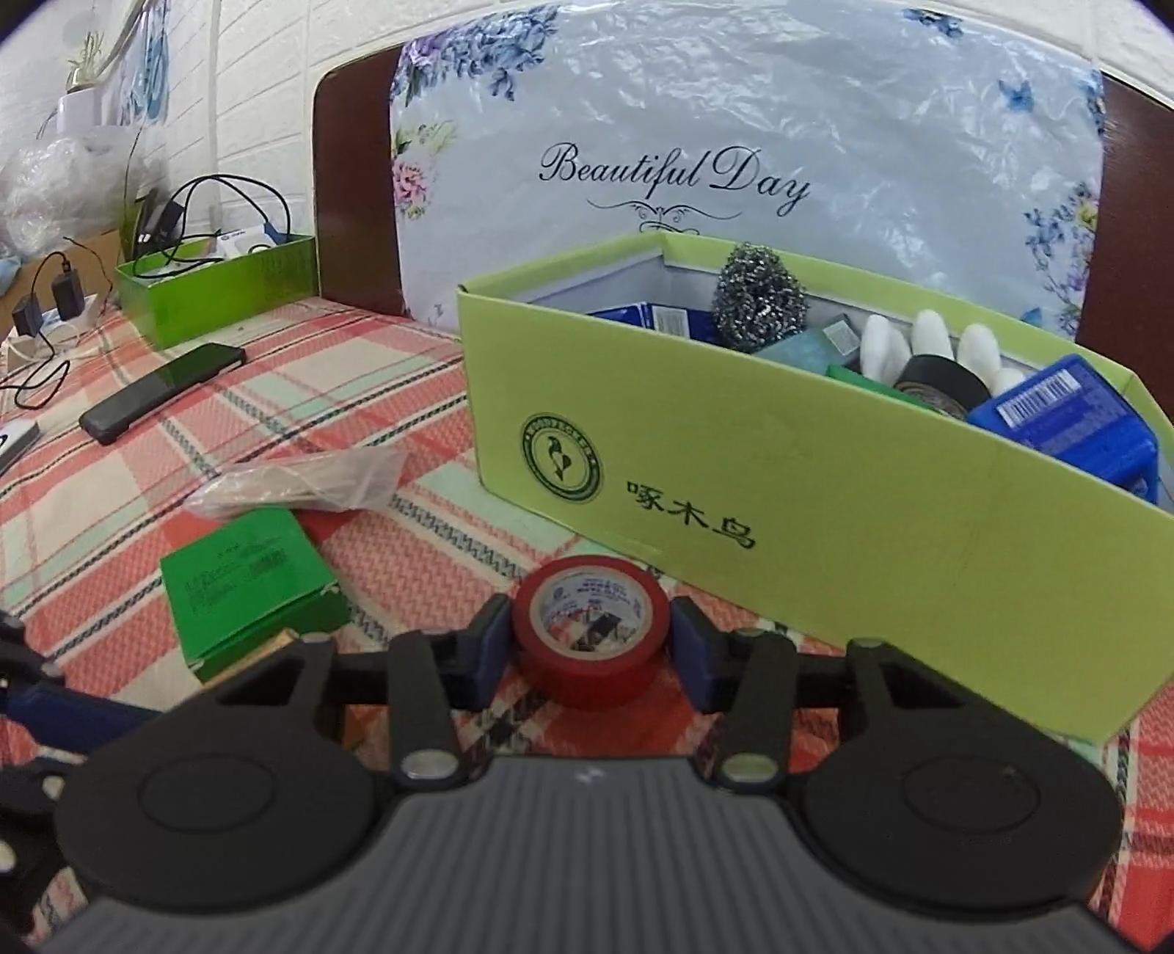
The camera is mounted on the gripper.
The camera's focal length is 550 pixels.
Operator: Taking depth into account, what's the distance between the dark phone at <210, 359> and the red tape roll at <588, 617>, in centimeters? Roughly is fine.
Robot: 39cm
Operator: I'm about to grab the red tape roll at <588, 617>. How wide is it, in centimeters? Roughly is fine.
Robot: 4cm
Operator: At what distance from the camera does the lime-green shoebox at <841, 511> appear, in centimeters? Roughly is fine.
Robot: 14cm
